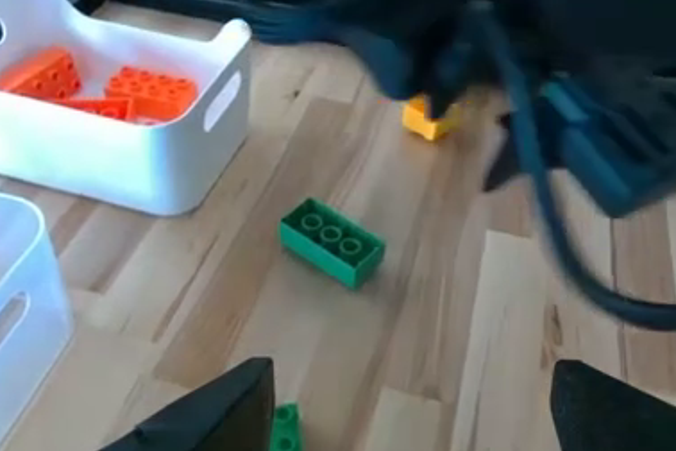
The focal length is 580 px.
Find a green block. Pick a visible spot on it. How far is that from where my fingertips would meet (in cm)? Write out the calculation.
Where the fingertips would meet: pixel (424, 389), depth ~ 11.0 cm
Green block: pixel (328, 240), depth ~ 36.4 cm
Forward = object depth - fingertip depth = 36.4 - 11.0 = 25.4 cm
Right of the fingertips ~ -3.7 cm
Down from the fingertips ~ -4.9 cm
Distance = sqrt(forward**2 + right**2 + down**2) = sqrt(25.4**2 + (-3.7)**2 + (-4.9)**2) = 26.1 cm
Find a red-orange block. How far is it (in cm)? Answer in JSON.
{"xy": [42, 77], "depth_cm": 43.2}
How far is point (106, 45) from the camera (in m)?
0.45
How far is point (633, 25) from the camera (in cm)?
16.3
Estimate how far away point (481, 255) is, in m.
0.39
